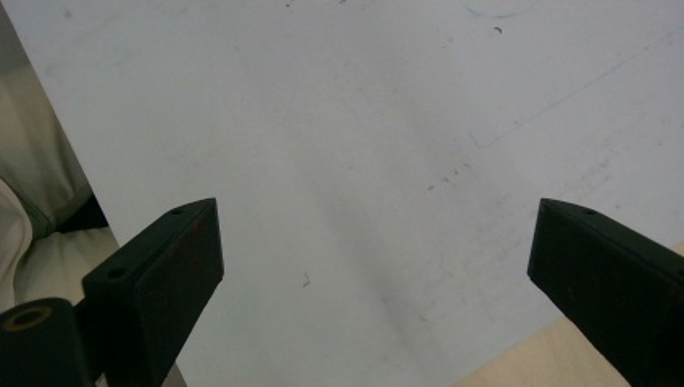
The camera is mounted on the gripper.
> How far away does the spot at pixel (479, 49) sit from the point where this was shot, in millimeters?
259 millimeters
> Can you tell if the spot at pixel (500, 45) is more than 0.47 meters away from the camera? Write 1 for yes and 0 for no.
0
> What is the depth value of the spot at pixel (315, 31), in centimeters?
26.1 centimeters
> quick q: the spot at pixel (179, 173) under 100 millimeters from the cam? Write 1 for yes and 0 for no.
0
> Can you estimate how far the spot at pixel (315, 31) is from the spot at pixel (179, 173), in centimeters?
14.3 centimeters
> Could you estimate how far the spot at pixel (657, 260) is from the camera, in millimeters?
63 millimeters
